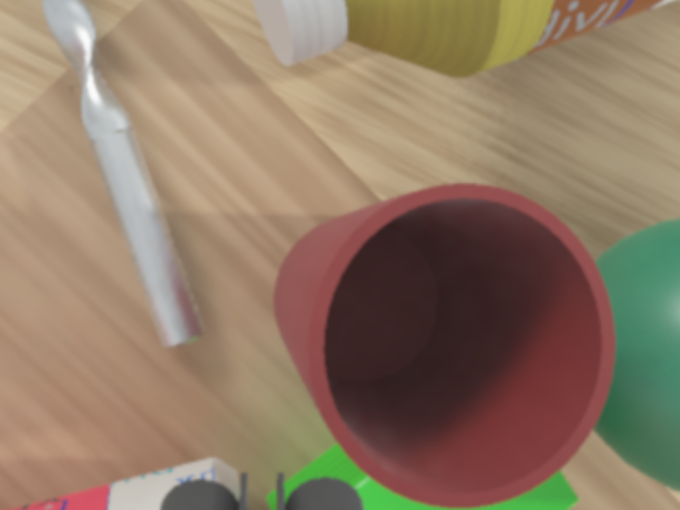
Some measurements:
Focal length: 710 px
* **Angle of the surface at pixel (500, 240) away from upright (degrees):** 3
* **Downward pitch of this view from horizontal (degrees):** 77
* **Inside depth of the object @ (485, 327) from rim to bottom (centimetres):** 7
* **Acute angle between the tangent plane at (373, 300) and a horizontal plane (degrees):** 0
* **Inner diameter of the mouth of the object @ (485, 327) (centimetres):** 5
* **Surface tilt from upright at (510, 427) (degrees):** 3
